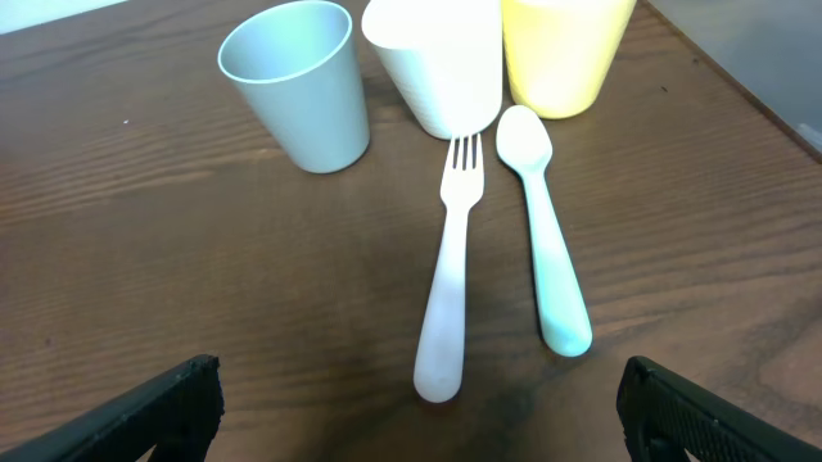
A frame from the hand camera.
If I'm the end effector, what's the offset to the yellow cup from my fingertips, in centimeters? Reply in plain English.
The displacement from the fingertips to the yellow cup in the end-effector frame is 7.7cm to the right, 7.0cm up and 17.0cm forward.

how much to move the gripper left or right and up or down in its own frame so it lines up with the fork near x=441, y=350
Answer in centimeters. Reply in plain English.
The alignment correction needed for the fork near x=441, y=350 in the tool frame is 1.3cm to the right and 6.2cm down.

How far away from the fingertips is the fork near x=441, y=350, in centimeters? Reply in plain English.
The gap from the gripper tips to the fork is around 10.0cm.

